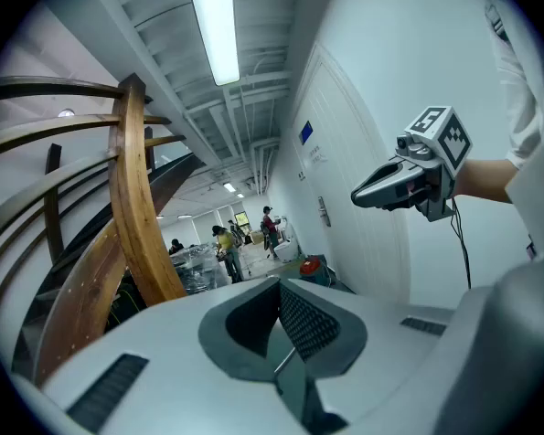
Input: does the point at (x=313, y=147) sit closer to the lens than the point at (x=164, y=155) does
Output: yes
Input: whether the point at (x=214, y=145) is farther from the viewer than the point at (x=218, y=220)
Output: no
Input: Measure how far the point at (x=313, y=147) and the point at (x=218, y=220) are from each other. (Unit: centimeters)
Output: 445.8 cm
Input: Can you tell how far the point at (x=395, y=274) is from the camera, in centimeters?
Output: 69.5 cm
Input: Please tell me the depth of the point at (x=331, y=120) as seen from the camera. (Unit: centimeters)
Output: 79.1 cm
